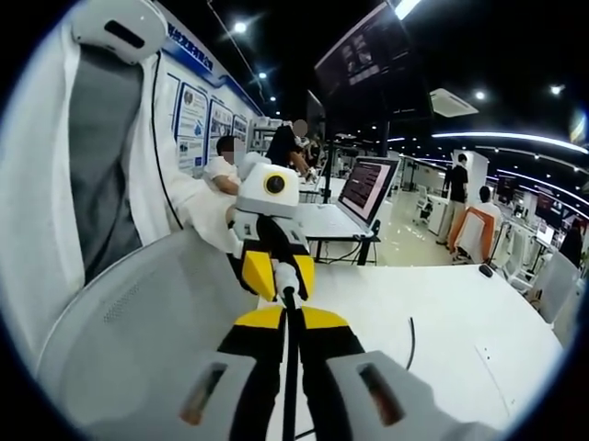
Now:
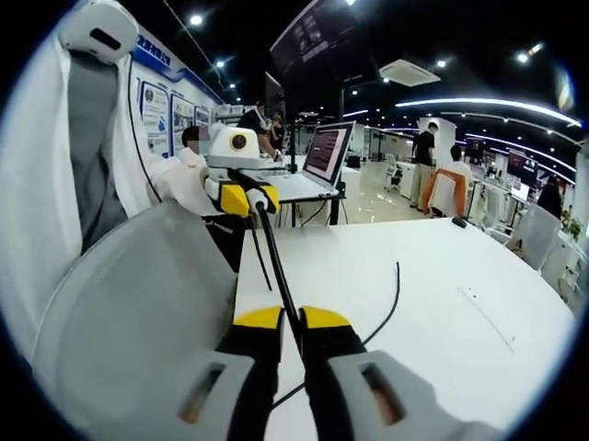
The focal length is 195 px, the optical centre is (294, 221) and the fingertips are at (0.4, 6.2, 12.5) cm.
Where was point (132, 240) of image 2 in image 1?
[144, 272]
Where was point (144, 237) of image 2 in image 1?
[158, 269]
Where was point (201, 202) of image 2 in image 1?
[224, 240]
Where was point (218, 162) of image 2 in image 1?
[248, 205]
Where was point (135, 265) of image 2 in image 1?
[145, 299]
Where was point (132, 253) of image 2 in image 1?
[143, 285]
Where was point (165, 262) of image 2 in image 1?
[178, 296]
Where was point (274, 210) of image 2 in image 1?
[305, 294]
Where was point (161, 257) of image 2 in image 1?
[175, 291]
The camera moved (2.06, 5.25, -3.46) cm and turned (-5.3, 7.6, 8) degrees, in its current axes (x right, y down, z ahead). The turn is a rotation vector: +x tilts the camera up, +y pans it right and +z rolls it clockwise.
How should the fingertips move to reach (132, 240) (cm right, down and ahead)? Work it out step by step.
Same point in image 1: (144, 272)
Lens distortion: too large to triangulate
Estimated depth ≈ 21.3 cm
Right of the camera ≈ -23.9 cm
Down from the camera ≈ 2.8 cm
Offset = (right, down, depth) − fingertips = (-23.9, 2.8, 21.3) − (0.4, 6.2, 12.5) = (-24.3, -3.4, 8.8) cm
Would closing now pinch that exact spot? no
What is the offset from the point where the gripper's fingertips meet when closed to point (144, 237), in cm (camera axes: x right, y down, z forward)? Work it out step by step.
Same point in image 1: (158, 269)
Lens distortion: too large to triangulate
Estimated depth ≈ 23.9 cm
Right of the camera ≈ -23.6 cm
Down from the camera ≈ 2.5 cm
Offset = (right, down, depth) − fingertips = (-23.6, 2.5, 23.9) − (0.4, 6.2, 12.5) = (-24.0, -3.7, 11.4) cm
Would closing now pinch that exact spot? no
